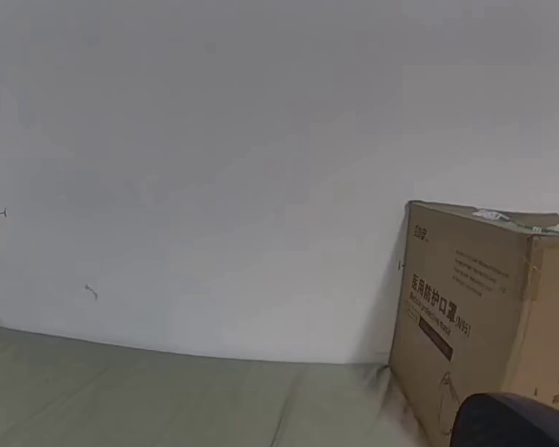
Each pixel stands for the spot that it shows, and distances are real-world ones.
1. How far would I have to move to get from the spot at (29, 419) to the spot at (496, 61) in a straight line? A rough figure will do.
~1580 mm.
2. Nearer to camera: the spot at (330, 279), or the spot at (29, 419)?
The spot at (29, 419).
3. please estimate depth for the spot at (496, 61)
A rough figure will do.
~1126 mm.
